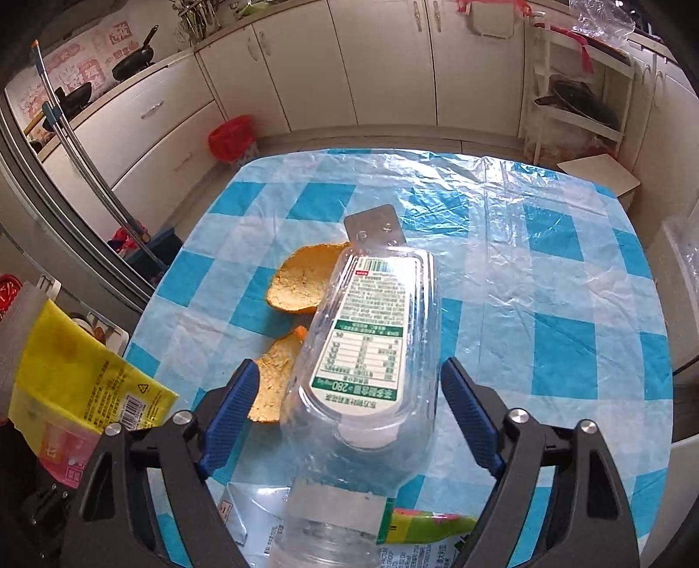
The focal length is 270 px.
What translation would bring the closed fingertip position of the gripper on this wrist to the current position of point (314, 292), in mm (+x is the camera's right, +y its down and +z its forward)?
(-25, -37, 50)

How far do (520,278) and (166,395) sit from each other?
25.3cm

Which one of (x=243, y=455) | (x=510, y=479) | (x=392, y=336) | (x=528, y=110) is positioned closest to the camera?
(x=510, y=479)

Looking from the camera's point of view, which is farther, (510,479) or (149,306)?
(149,306)

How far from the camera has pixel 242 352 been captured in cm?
18.1

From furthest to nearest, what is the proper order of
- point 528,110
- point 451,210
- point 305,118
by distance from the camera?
point 305,118 > point 528,110 > point 451,210

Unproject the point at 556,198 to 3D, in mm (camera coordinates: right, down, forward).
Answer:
(206, -94, 197)

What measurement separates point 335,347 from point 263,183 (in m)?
0.26

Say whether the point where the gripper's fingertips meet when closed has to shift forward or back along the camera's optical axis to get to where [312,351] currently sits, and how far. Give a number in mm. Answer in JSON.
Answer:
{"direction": "back", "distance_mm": 31}

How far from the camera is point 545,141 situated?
0.65 m

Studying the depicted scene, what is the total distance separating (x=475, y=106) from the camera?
812mm

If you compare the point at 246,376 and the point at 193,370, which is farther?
the point at 193,370

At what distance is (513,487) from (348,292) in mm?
96

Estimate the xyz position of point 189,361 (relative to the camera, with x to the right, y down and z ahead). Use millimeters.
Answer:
(-129, 55, 185)

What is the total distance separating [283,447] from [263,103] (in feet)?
4.72

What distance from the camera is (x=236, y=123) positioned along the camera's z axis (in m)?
1.07

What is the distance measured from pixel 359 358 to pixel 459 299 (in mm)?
107

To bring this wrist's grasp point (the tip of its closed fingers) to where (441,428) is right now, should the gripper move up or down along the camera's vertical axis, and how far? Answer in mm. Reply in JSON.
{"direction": "down", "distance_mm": 39}

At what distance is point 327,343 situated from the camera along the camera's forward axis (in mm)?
99

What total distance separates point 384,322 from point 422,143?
1189 mm

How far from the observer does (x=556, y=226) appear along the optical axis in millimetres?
182

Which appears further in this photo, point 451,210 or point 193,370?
point 451,210

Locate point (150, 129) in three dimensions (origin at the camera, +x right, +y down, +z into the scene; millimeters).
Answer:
(-873, -717, 766)

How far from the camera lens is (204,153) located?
110.0 centimetres

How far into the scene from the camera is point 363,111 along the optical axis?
101.1 cm

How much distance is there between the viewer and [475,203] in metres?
0.21

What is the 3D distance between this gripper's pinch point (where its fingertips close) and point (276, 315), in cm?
8.7
